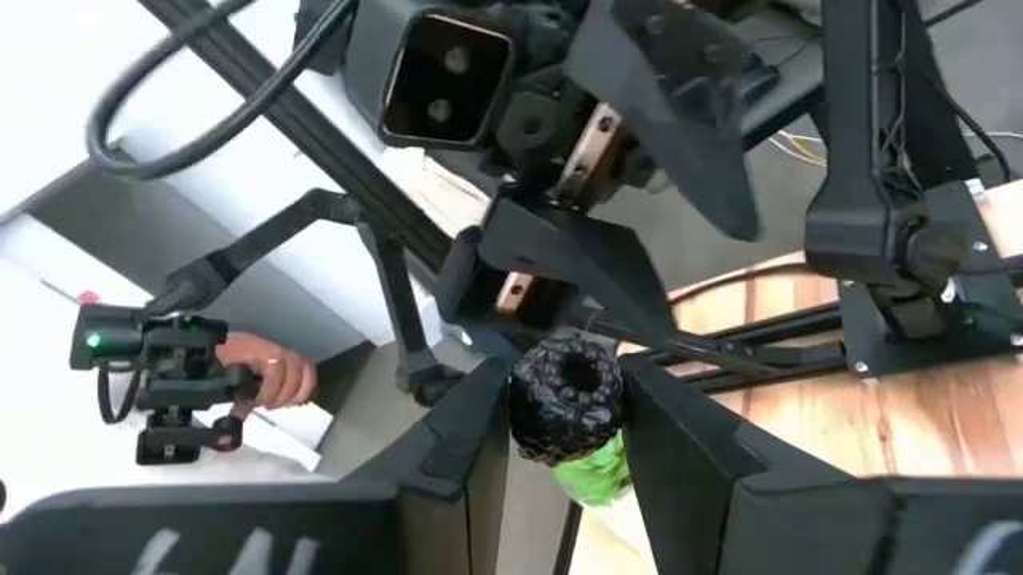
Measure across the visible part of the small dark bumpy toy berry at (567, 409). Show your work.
Physical size ≈ 2.2 cm
Opposite edges: (567, 339), (567, 460)
Apparent size = 460 - 339 = 121 px
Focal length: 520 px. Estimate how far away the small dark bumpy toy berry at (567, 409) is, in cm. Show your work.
Distance from the camera = focal length · physical size / apparent size = 520 · 2.2 / 121 = 9.5 cm
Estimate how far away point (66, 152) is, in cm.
316.3
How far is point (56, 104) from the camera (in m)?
2.994
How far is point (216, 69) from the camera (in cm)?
44.2
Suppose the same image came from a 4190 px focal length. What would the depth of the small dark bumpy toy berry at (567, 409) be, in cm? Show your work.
Distance from the camera = focal length · physical size / apparent size = 4190 · 2.2 / 121 = 76.2 cm
